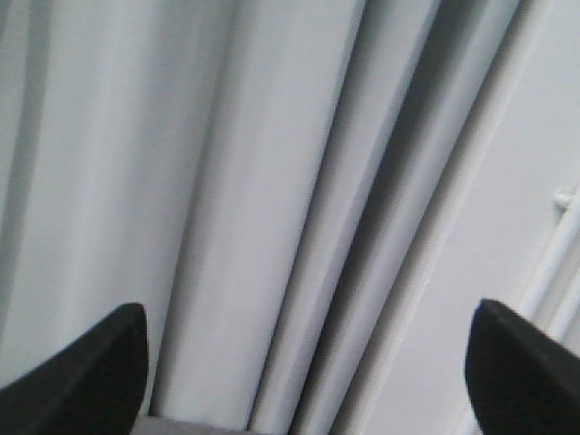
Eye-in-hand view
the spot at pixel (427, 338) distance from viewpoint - 597 millimetres.
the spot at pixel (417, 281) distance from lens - 577 millimetres.
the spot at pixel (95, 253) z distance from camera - 512 millimetres.
